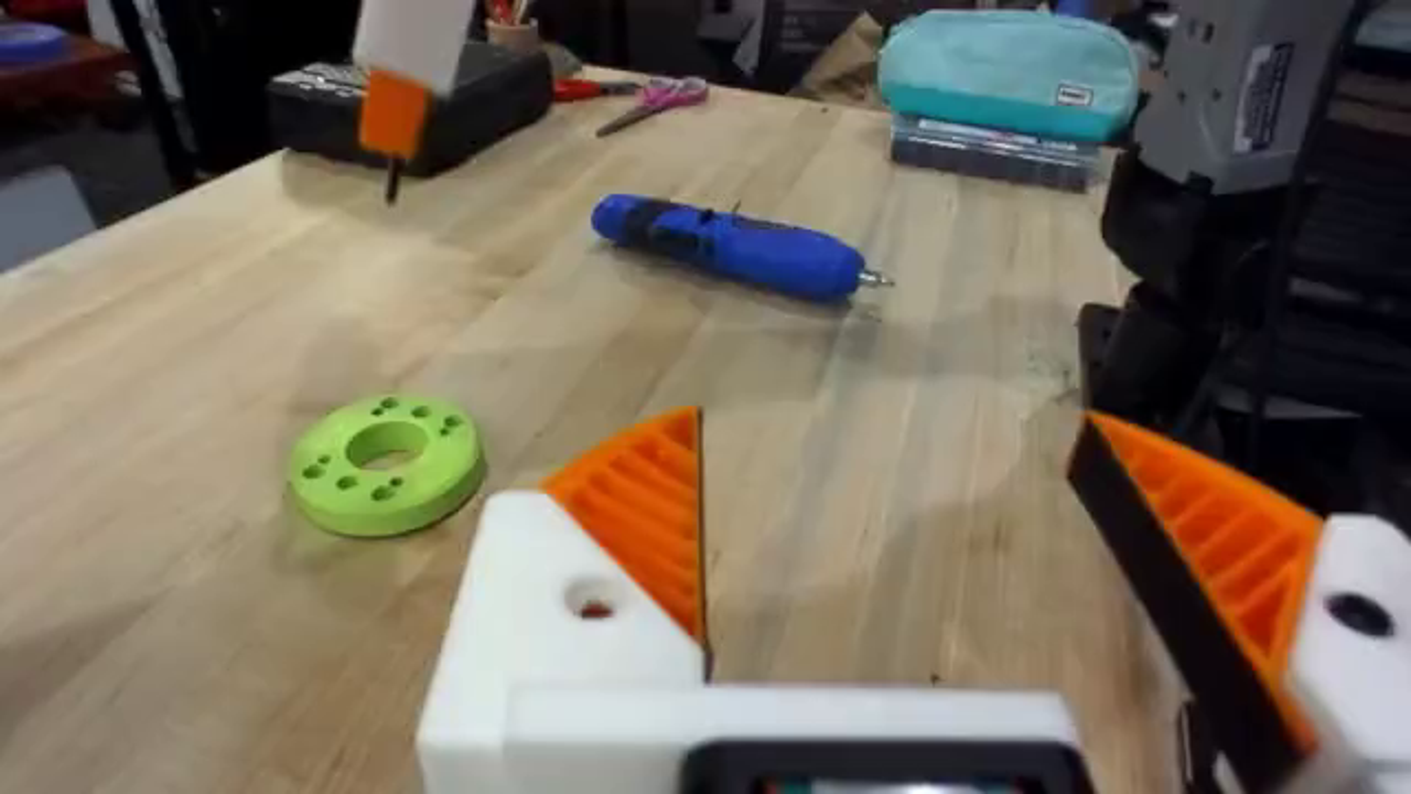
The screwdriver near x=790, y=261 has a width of 0.041 meters.
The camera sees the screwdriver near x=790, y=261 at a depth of 0.546 meters.
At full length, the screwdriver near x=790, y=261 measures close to 0.228 meters.
